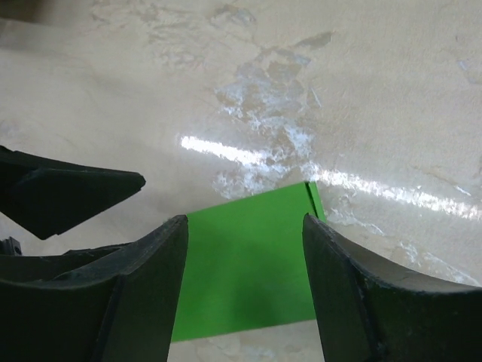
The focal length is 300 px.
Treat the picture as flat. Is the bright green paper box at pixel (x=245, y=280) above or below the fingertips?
below
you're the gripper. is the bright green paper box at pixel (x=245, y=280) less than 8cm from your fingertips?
no
